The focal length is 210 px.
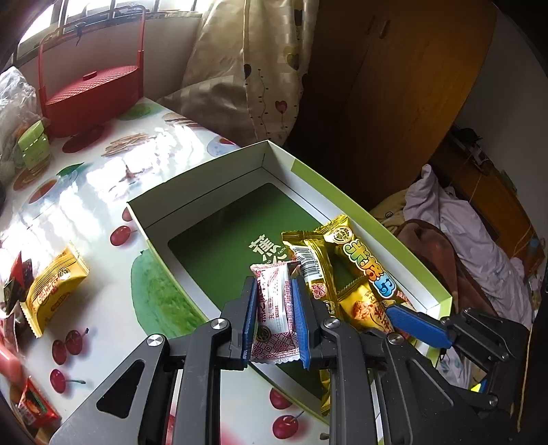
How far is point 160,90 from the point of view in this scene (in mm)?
469

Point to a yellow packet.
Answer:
(55, 284)

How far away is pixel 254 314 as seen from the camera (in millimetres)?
93

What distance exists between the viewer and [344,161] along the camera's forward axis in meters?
0.835

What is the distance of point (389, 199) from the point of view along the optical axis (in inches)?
30.53

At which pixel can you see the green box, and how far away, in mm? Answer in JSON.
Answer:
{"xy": [343, 199], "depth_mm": 178}

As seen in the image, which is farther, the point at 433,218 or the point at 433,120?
the point at 433,218

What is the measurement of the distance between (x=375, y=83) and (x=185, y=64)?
0.653m

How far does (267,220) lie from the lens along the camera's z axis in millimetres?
183

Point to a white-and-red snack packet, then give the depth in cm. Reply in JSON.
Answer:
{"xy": [274, 308], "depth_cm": 11.0}

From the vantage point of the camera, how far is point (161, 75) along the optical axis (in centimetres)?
43.5

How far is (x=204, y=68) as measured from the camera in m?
0.477

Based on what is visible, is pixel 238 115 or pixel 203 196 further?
pixel 238 115

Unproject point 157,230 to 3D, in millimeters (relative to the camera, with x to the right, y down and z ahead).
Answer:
(-91, 0, 150)

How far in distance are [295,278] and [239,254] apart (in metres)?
0.057

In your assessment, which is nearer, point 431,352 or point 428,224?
point 431,352

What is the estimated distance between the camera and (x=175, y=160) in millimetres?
207

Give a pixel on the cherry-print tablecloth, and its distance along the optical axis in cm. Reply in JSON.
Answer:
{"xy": [103, 192], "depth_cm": 16.0}

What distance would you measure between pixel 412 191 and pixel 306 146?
49.8cm

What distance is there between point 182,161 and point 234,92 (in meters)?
0.397

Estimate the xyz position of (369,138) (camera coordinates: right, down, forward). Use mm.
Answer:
(385, -362, 710)
